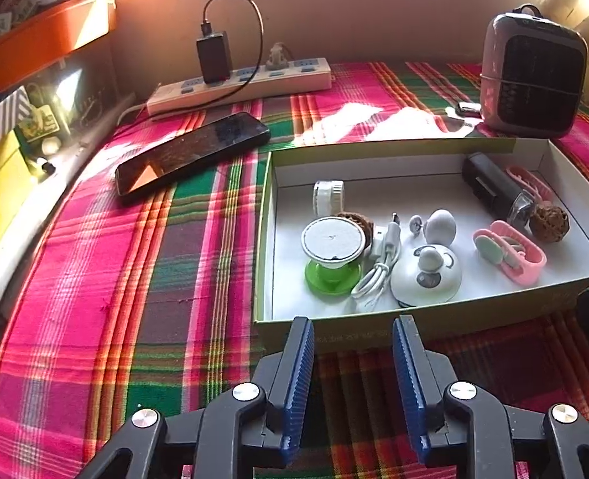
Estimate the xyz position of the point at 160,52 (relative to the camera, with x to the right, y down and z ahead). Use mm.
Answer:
(-254, -330, 516)

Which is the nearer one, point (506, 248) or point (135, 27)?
point (506, 248)

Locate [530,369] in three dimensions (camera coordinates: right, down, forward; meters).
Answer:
(0.123, 0.071, 0.141)

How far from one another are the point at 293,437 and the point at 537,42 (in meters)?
0.36

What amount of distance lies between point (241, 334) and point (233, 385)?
3.1 cm

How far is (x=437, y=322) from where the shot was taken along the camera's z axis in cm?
14.8

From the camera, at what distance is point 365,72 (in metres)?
0.46

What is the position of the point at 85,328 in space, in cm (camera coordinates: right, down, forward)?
(-14.8, 6.0, 20.1)

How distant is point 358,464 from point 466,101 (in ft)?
1.37

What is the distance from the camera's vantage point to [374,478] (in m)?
0.12

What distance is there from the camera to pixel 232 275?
0.22 metres

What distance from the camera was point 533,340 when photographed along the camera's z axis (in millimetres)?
151

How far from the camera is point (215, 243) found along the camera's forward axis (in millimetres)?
241

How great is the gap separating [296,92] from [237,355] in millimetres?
353

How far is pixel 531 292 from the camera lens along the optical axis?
136 mm

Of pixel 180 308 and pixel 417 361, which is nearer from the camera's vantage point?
pixel 417 361

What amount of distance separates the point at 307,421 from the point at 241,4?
1.912 feet

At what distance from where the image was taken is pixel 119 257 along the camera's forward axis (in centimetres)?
24.4

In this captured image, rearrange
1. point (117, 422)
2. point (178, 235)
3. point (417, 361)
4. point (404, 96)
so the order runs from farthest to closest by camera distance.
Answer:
point (404, 96) > point (178, 235) > point (117, 422) > point (417, 361)

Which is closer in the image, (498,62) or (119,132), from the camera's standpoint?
(498,62)

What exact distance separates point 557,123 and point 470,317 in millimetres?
275

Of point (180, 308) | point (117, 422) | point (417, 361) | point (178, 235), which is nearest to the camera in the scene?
point (417, 361)

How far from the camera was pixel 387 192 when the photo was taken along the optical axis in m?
0.25
